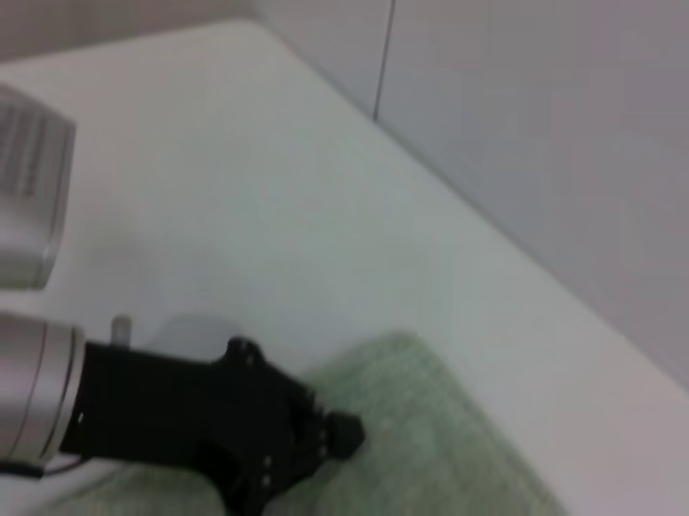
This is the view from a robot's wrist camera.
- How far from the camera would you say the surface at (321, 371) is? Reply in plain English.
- 39.1 cm or so.
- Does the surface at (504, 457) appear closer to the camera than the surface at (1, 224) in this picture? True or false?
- false
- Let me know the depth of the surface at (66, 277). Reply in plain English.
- Estimated at 41.9 cm.
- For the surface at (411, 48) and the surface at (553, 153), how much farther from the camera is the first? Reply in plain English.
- 7.9 cm more distance.
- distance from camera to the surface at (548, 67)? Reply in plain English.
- Close to 42.4 cm.
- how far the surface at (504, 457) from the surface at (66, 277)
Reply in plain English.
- I'd say 29.0 cm.
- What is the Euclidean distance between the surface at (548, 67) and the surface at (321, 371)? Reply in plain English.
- Roughly 24.3 cm in a straight line.
